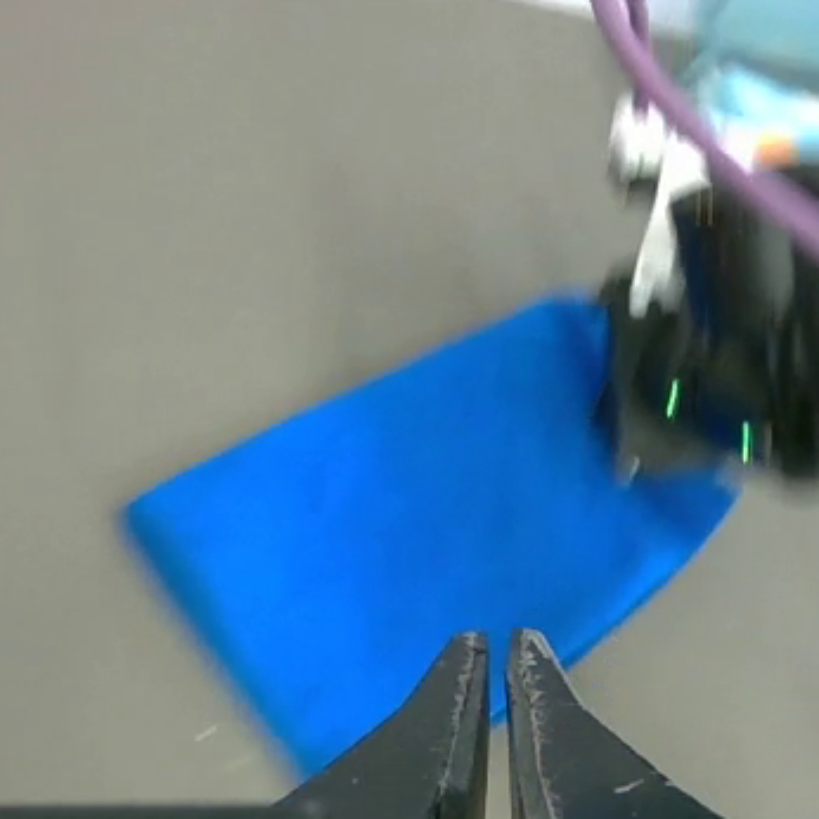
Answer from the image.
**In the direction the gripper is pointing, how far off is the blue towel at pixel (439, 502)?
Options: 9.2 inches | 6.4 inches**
9.2 inches

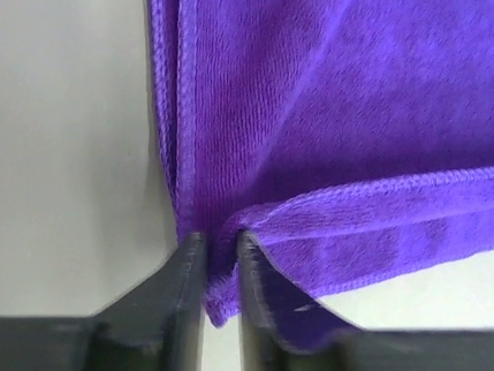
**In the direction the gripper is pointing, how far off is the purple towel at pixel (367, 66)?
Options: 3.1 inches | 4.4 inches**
3.1 inches

